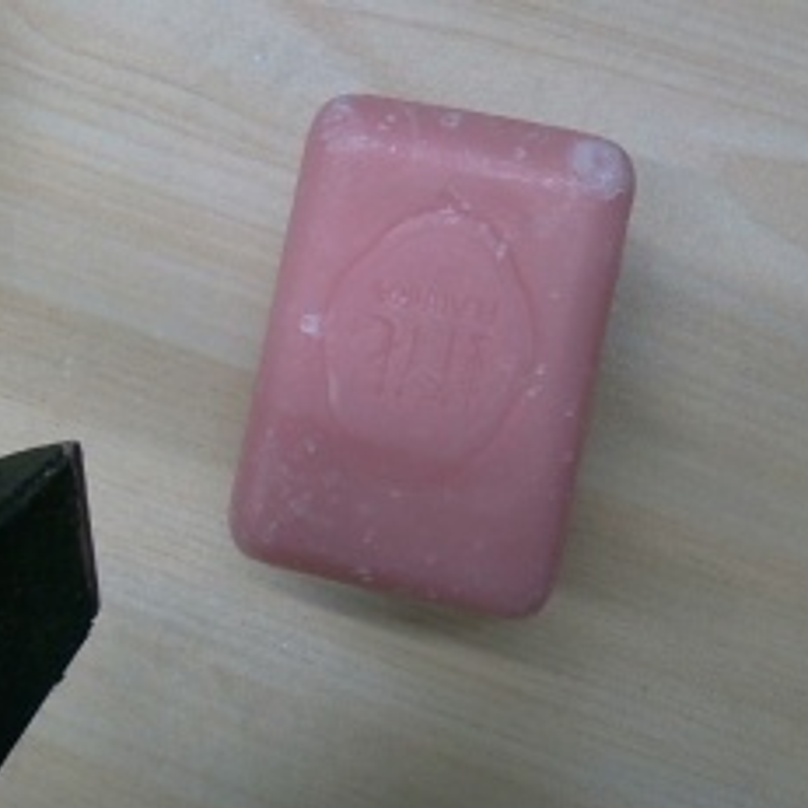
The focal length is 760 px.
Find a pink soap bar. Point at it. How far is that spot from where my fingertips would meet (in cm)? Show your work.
Where the fingertips would meet: at (454, 463), depth ~ 11.2 cm
Pink soap bar: at (459, 208), depth ~ 11.5 cm
Ahead = object depth - fingertip depth = 11.5 - 11.2 = 0.3 cm
Right of the fingertips ~ 0.1 cm
Down from the fingertips ~ -3.8 cm
Straight-line distance = sqrt(ahead**2 + right**2 + down**2) = sqrt(0.3**2 + 0.1**2 + (-3.8)**2) = 3.8 cm
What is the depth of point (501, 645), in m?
0.142
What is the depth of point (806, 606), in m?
0.138
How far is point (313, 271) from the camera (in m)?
0.117
